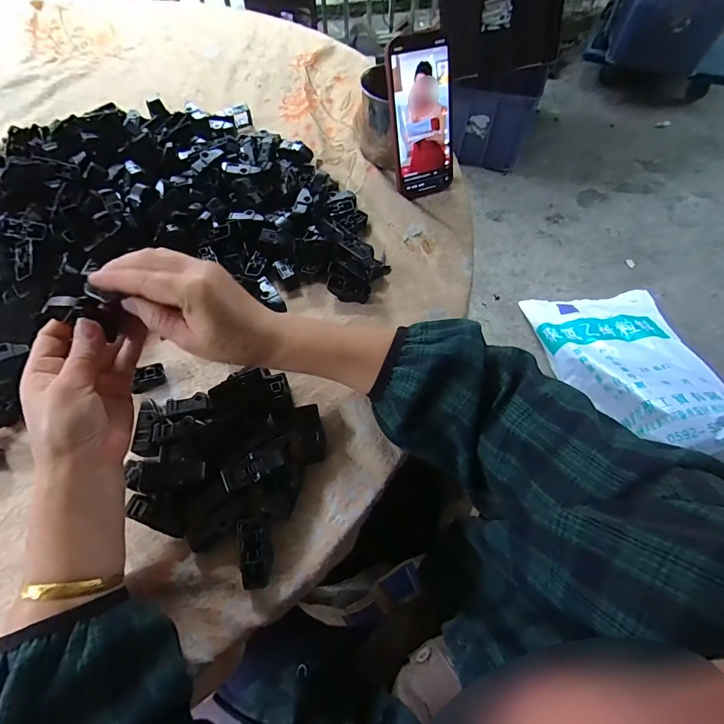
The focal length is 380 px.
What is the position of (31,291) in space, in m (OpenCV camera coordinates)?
(-0.315, -0.068, 0.366)

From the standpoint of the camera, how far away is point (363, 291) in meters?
0.409

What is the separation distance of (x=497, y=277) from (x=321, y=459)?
1.360m

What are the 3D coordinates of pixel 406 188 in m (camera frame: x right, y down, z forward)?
(0.056, -0.221, 0.489)

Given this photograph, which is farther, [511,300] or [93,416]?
[511,300]

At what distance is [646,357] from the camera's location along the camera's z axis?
1146 mm

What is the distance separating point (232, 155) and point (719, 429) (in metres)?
1.178

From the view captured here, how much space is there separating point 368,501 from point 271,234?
298 mm

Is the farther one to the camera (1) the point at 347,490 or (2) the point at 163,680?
(1) the point at 347,490

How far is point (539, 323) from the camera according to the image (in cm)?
136.9

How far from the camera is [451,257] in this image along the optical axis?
453mm

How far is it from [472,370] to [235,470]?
200 millimetres

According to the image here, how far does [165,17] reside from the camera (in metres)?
0.750

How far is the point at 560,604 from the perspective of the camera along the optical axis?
0.757ft

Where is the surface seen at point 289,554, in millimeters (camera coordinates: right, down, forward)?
(-58, 153, 305)

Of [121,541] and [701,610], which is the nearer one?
[701,610]

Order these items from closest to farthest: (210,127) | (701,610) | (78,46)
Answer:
(701,610)
(210,127)
(78,46)

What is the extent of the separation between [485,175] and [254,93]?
1527 millimetres

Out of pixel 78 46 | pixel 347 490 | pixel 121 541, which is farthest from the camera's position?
pixel 78 46

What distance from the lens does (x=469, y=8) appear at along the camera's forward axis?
4.714ft

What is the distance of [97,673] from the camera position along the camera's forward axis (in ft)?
0.746

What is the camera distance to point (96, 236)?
38.3 cm

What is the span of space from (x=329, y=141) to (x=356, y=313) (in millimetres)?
306
